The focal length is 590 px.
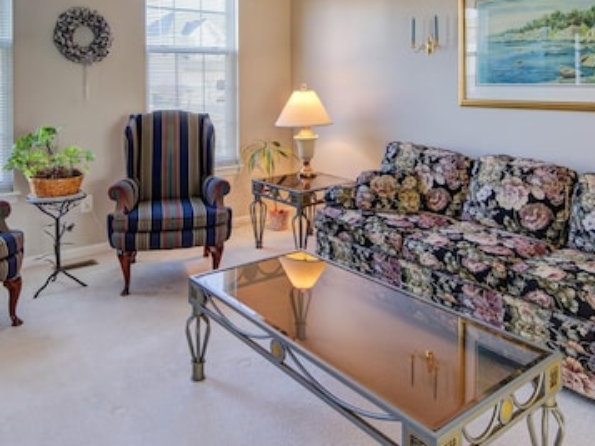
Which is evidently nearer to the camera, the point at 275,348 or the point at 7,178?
the point at 275,348

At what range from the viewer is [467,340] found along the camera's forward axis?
2.01 metres

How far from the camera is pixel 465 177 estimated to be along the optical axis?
3545mm

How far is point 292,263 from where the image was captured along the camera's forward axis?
2895 mm

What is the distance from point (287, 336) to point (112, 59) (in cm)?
304

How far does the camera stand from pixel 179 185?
4.18 meters

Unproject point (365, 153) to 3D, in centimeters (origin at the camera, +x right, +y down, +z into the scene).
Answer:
(53, -54, 454)

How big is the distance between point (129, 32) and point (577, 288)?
3.48 meters

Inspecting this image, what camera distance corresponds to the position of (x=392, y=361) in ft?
6.24

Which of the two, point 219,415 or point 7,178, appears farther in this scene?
point 7,178

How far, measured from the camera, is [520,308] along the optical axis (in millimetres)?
2529

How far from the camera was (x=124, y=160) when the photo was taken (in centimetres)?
441

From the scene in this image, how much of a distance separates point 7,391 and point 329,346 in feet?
4.69

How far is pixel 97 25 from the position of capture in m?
4.08

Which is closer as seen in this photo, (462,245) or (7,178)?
(462,245)

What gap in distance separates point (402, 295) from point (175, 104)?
291 cm

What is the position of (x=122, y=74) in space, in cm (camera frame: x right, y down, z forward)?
(-130, -111, 430)

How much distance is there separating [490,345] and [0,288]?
9.89ft

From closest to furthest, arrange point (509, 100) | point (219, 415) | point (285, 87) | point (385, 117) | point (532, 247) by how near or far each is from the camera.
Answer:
point (219, 415) → point (532, 247) → point (509, 100) → point (385, 117) → point (285, 87)

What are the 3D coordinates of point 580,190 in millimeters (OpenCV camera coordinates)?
(1401, -163, 2909)

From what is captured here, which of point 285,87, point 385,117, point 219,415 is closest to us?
point 219,415

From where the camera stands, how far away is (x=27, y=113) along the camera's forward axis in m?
3.91

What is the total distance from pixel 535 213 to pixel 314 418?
1.60 metres
